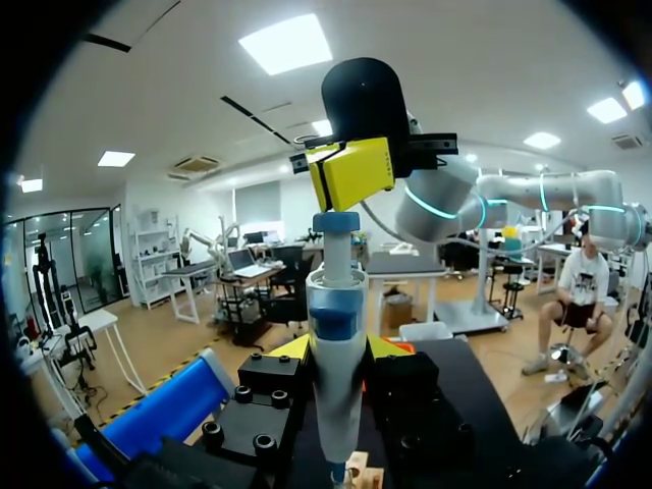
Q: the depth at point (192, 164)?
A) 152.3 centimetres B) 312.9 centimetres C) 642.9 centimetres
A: B
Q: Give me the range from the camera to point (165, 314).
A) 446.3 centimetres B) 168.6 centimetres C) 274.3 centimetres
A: C
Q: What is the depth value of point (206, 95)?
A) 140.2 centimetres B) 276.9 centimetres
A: A
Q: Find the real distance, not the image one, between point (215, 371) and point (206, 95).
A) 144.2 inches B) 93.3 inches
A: B
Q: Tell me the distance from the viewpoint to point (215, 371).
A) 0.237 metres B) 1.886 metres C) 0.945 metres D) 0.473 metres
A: A
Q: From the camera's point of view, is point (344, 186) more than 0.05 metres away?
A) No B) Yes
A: B
